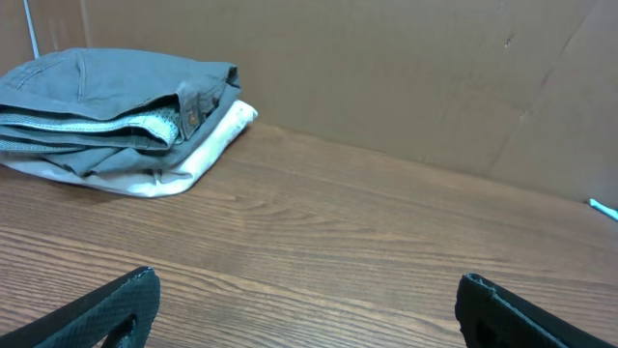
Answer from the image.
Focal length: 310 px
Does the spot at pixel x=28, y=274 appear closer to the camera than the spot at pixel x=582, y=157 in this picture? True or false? True.
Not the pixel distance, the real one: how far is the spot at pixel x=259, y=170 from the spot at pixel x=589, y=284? Around 47.9 cm.
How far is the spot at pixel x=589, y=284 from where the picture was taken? Around 41.9 cm.
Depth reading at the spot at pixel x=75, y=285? Around 24.9 cm.
